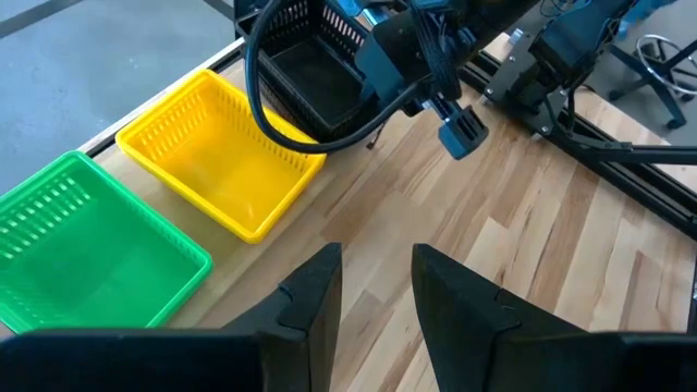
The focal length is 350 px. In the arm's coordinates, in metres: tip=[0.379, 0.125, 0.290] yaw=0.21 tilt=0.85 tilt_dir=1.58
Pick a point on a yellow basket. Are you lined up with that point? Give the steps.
Yellow basket: pixel (218, 152)
Going straight down, the gripper lands at: (300, 346)
Offset right in the picture: about -0.106 m
Offset up in the picture: about 0.189 m
Picture right, in the arm's axes = (cos(yaw), sin(yaw)) = (cos(0.21), sin(0.21)) = (0.978, 0.208)
Picture up, in the arm's axes = (-sin(yaw), cos(yaw)) = (-0.208, 0.978)
Move = offset right * picture right + offset up * picture up = -0.106 * (0.978, 0.208) + 0.189 * (-0.208, 0.978) = (-0.143, 0.163) m
New position = tip + move = (0.379, 0.125) + (-0.143, 0.163) = (0.236, 0.288) m
Distance to move = sqrt((-0.143)^2 + 0.163^2) = 0.217 m
Lined up (within 0.02 m)? 0.217 >= 0.02, so no
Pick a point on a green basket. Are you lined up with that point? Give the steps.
Green basket: pixel (88, 250)
Going straight down, the gripper lands at: (300, 346)
Offset right in the picture: about -0.203 m
Offset up in the picture: about 0.073 m
Picture right, in the arm's axes = (cos(yaw), sin(yaw)) = (cos(0.21), sin(0.21)) = (0.978, 0.208)
Picture up, in the arm's axes = (-sin(yaw), cos(yaw)) = (-0.208, 0.978)
Move = offset right * picture right + offset up * picture up = -0.203 * (0.978, 0.208) + 0.073 * (-0.208, 0.978) = (-0.214, 0.029) m
New position = tip + move = (0.379, 0.125) + (-0.214, 0.029) = (0.165, 0.154) m
Distance to move = sqrt((-0.214)^2 + 0.029^2) = 0.216 m
Lined up (within 0.02 m)? 0.216 >= 0.02, so no
